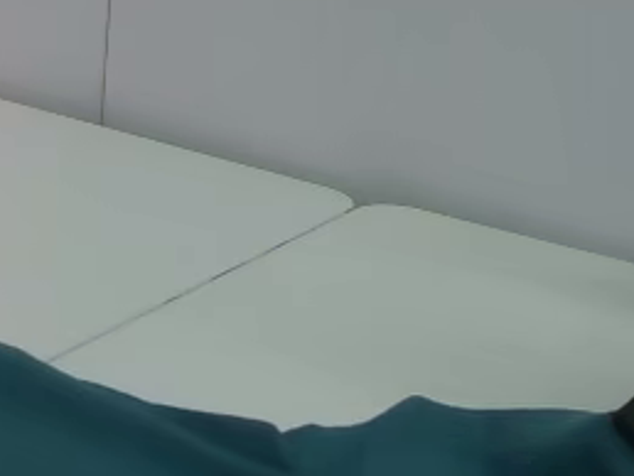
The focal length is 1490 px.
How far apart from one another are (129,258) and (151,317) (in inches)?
2.97

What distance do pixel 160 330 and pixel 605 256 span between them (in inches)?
11.66

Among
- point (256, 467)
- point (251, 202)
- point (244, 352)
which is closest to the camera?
point (256, 467)

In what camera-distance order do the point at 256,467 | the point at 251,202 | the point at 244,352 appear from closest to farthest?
the point at 256,467, the point at 244,352, the point at 251,202

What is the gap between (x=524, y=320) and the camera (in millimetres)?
722

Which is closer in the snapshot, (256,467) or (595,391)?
(256,467)

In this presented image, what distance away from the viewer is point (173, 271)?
0.73 metres

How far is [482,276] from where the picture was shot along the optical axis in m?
0.78

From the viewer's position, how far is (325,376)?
62.8cm

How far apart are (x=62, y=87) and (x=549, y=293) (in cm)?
37.5

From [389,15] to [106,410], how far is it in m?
0.39

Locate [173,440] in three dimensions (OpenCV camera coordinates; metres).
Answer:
(-0.051, 0.072, 0.527)

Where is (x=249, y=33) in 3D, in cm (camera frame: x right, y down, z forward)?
(-4.1, -12.4, 90.5)

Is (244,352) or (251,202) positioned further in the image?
(251,202)

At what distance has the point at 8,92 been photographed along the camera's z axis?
995 mm

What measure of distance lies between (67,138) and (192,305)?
0.27m

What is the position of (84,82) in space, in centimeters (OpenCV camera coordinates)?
(-15.0, -10.1, 96.6)

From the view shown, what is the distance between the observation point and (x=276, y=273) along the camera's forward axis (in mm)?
743

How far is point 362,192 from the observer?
0.90m

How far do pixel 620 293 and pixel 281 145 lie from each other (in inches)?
9.48

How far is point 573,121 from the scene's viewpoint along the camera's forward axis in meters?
0.83

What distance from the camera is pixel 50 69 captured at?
97.5cm
